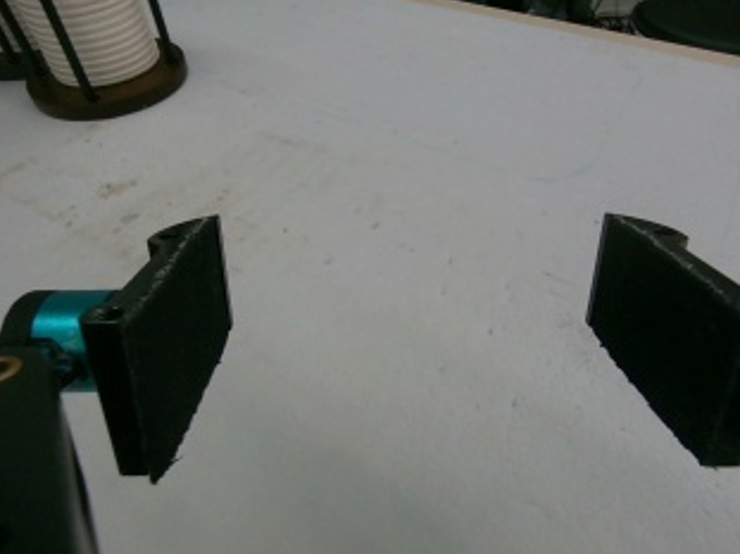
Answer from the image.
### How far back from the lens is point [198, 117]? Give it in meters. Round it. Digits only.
0.34

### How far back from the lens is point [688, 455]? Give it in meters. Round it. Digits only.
0.17

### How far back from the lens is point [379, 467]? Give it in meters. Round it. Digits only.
0.17

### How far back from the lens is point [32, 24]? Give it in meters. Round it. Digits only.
0.32

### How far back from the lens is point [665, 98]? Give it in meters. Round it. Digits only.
0.34

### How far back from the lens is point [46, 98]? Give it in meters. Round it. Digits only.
0.34

